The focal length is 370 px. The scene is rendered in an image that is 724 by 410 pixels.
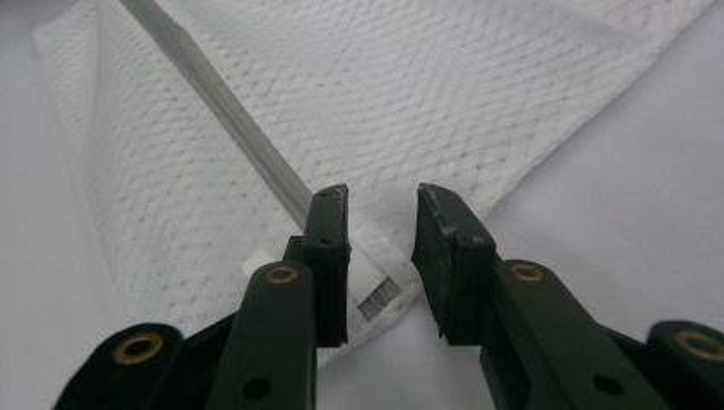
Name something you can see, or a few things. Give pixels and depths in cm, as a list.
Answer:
- small sewn label [376,289]: 10.2 cm

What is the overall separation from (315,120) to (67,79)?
0.176 metres

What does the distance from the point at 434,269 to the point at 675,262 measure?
76 mm

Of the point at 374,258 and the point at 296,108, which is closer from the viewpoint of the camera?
the point at 374,258

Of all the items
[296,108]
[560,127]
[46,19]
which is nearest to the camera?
[560,127]

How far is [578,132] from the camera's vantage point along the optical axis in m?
0.128

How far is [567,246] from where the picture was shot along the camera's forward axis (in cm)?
11.5

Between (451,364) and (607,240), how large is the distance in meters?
0.061

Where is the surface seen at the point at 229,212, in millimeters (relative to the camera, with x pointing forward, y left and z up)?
(137, 48, -2)

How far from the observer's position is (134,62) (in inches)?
7.57

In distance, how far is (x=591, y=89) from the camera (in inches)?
5.21

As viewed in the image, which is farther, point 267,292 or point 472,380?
point 472,380

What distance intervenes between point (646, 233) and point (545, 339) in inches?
3.20

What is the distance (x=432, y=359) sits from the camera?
4.39 inches

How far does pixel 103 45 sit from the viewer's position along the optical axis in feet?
0.703

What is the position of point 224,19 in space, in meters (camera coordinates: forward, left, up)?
(0.200, 0.074, 0.101)

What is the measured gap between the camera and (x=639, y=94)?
129 millimetres

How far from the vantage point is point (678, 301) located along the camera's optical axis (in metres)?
0.102
